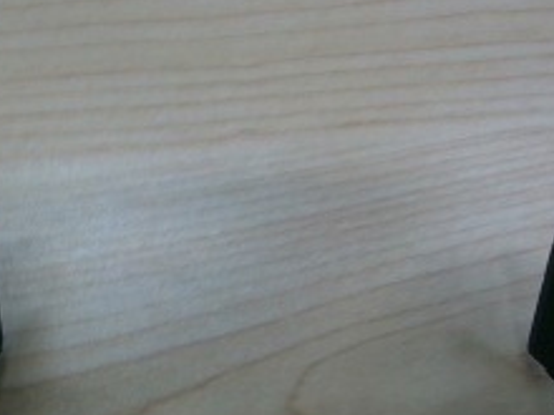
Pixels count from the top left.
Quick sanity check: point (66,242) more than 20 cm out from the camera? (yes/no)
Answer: no
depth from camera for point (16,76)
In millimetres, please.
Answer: 119 mm or so.
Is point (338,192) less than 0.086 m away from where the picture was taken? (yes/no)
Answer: no
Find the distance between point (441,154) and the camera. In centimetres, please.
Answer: Maybe 12.3 cm.
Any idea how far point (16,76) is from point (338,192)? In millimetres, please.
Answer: Best guess: 77 mm.
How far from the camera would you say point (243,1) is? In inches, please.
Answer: Roughly 5.4 in from the viewpoint.
